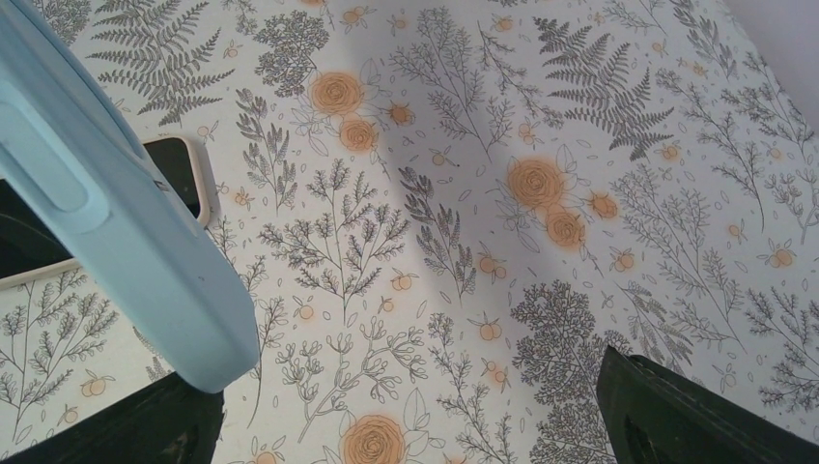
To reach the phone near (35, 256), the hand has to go left.
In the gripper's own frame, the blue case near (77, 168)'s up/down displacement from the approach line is 0.05 m up.
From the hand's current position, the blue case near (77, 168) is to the left.
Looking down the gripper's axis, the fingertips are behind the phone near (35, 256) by 0.16 m.
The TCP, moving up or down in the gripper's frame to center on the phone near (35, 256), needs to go 0.05 m down.
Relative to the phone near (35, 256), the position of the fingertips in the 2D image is lower.
